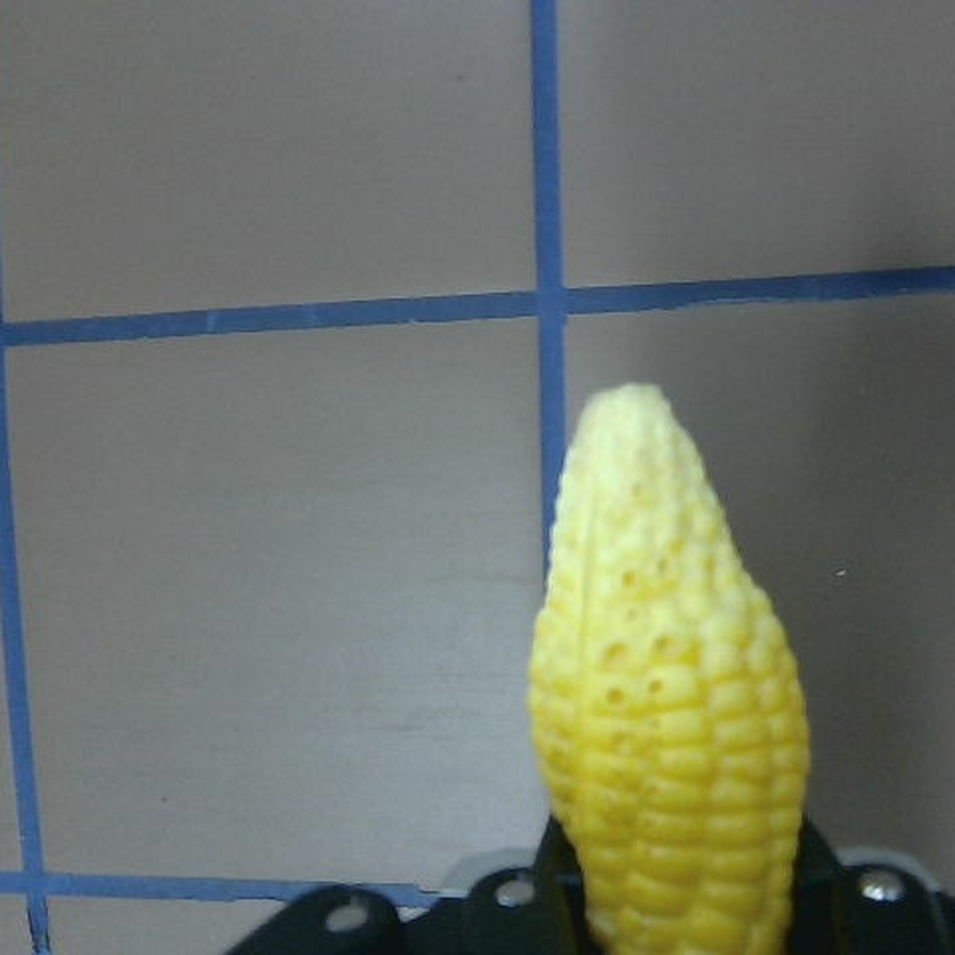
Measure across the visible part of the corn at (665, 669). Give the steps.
Actual size ≈ 4.0 cm
Opposite edges: (530, 669), (796, 669)
Size in pixels = 796 - 530 = 266 px
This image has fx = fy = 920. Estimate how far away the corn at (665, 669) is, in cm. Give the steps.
Depth = focal length × actual size / size in pixels = 920 × 4.0 / 266 = 13.8 cm
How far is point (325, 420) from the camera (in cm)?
37.1
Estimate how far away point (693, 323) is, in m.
0.347
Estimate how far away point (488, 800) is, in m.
0.372
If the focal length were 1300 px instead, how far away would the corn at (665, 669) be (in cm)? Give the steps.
Depth = focal length × actual size / size in pixels = 1300 × 4.0 / 266 = 19.5 cm
